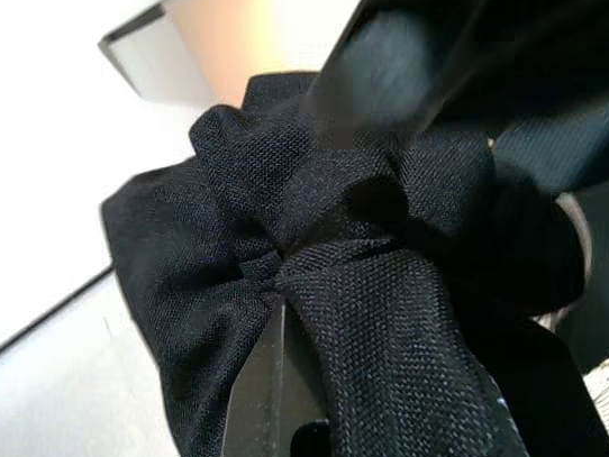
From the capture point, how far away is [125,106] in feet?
5.165

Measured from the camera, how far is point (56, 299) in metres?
1.606

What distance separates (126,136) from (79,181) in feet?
0.763

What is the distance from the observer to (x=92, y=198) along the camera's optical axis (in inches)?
62.75

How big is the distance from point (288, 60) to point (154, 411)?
2.595ft

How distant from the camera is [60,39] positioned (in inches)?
55.17

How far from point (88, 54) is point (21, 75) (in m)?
0.215

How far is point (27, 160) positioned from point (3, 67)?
0.285m

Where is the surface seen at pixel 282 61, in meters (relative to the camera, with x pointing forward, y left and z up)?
(0.650, 0.032, 0.244)

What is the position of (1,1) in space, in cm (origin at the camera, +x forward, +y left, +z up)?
(129.2, 89.4, 67.1)

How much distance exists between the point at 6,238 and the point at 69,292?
295 mm

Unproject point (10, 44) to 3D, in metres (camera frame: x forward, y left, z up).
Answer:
(1.331, 0.896, 0.563)

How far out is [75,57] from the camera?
143.9 centimetres

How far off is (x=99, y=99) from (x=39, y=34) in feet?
0.818

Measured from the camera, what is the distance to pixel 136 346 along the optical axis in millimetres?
1190

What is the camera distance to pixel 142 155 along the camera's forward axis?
1662mm

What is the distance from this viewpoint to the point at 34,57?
1374 millimetres

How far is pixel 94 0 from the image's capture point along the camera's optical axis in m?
1.422
